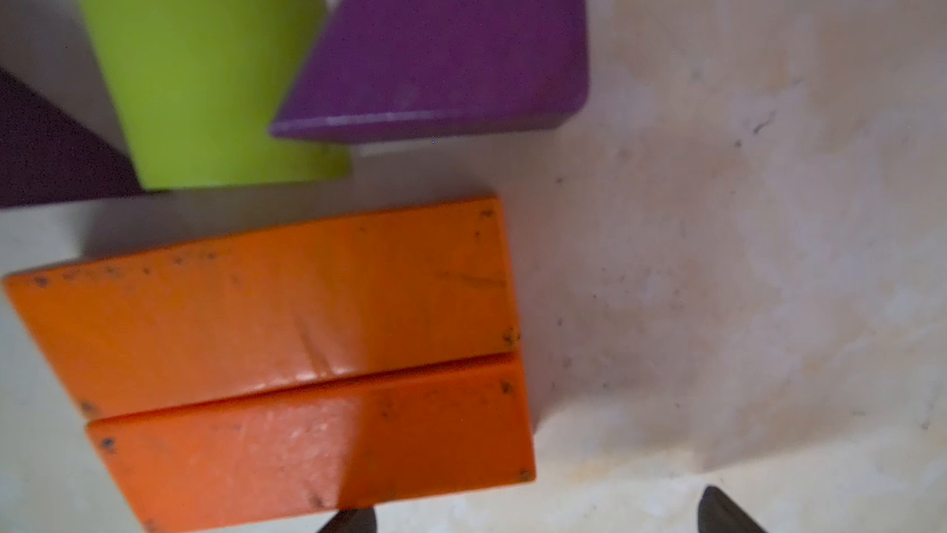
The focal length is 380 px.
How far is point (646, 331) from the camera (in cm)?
9.6
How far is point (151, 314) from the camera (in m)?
0.071
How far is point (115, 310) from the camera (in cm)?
7.0
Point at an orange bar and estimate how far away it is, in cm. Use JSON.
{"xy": [418, 433], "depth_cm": 8.2}
